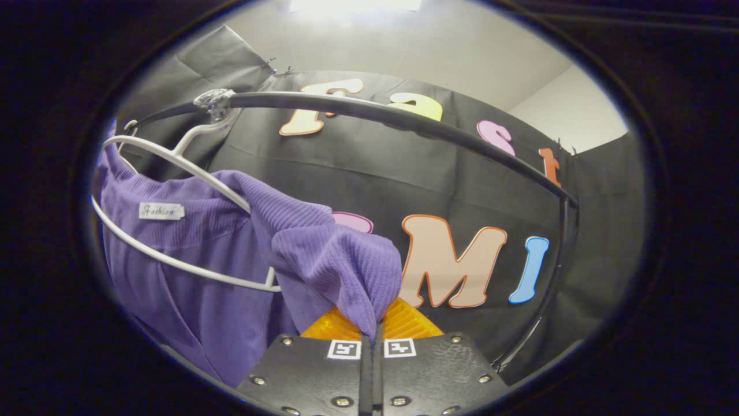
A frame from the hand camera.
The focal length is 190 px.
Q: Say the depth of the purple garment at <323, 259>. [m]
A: 0.105
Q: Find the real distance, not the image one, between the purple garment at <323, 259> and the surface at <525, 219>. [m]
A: 0.703
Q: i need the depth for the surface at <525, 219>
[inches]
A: 19.3
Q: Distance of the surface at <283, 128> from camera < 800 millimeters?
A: yes
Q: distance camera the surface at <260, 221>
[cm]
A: 13.3
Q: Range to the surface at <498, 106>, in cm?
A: 66.2
